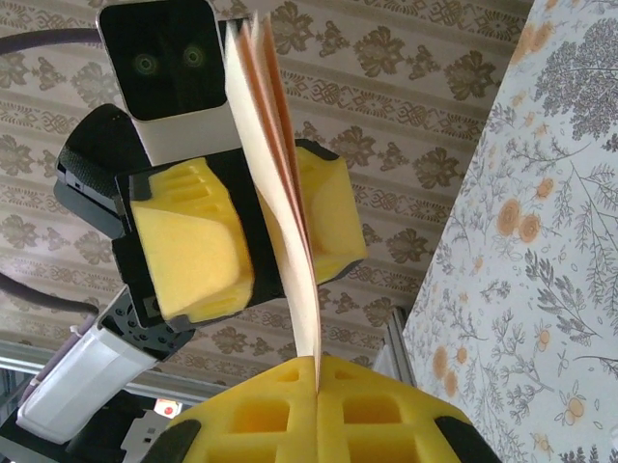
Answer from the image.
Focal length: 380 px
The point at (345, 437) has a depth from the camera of 6 centimetres.
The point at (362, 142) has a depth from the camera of 59 centimetres.
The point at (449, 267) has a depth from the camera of 51 centimetres.
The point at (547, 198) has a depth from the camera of 34 centimetres.
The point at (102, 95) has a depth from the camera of 57 centimetres.
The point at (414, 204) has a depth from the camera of 62 centimetres.
